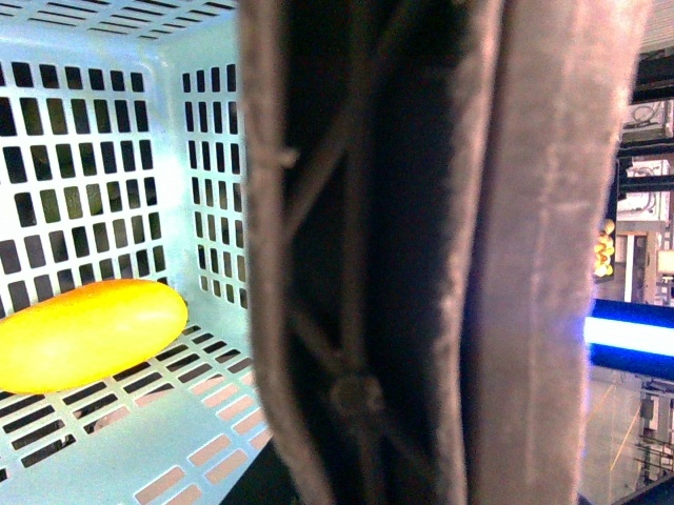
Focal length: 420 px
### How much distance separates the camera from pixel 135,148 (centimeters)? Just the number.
29.1

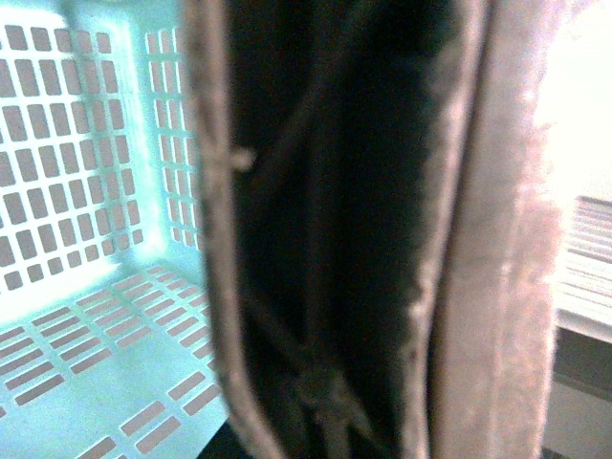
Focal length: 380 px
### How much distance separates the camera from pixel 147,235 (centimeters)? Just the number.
33.6

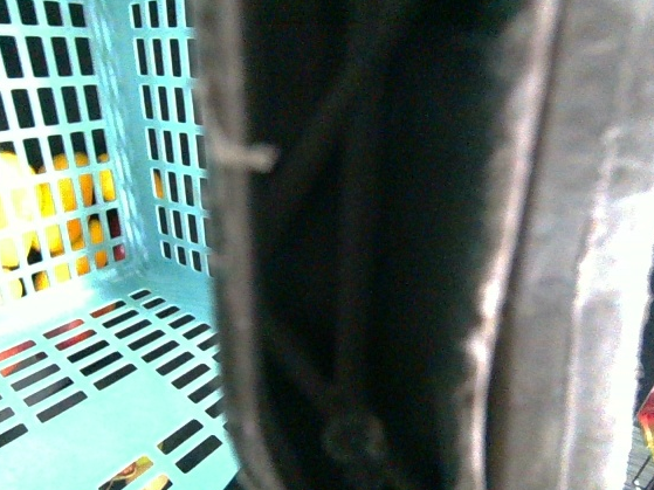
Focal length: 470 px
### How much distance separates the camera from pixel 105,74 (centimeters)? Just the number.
30.0

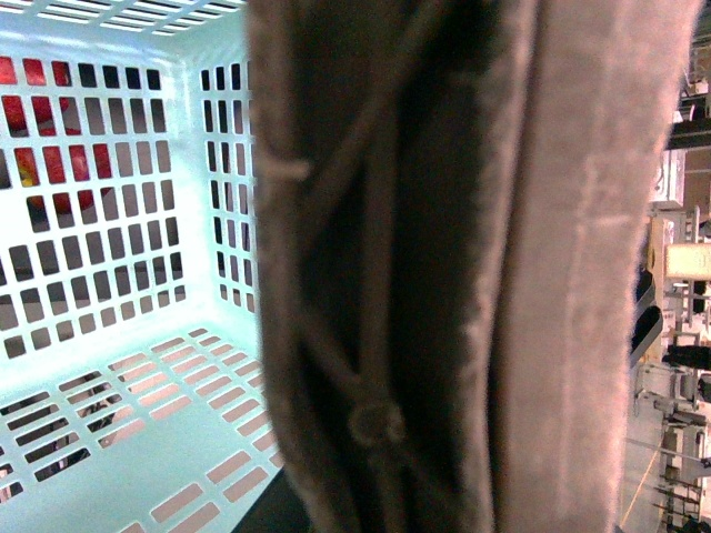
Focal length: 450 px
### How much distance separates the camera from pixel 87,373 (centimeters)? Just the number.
29.8

